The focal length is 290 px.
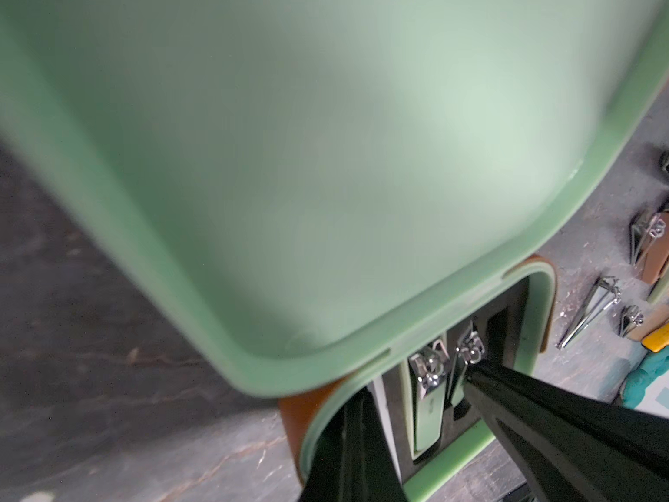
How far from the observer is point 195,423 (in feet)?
0.273

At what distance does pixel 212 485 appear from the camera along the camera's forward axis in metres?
0.097

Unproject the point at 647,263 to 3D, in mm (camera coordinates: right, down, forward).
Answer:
(239, 9, 208)

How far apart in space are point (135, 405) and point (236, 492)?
56 millimetres

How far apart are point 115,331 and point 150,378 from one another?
0.049 ft

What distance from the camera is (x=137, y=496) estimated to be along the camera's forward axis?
8.5 cm

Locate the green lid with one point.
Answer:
(291, 149)

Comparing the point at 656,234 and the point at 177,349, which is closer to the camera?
the point at 177,349

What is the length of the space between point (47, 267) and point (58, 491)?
0.186 ft

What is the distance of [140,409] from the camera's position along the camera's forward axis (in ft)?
0.243

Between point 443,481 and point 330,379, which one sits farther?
point 443,481

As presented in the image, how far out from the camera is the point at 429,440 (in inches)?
5.08

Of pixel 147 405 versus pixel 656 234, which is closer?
pixel 147 405

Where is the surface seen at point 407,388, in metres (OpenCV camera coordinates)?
(0.025, 0.044, 0.099)

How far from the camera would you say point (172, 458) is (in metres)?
0.085

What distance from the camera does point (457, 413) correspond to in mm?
132

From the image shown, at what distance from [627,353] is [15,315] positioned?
495 millimetres

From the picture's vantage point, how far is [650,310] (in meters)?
0.288
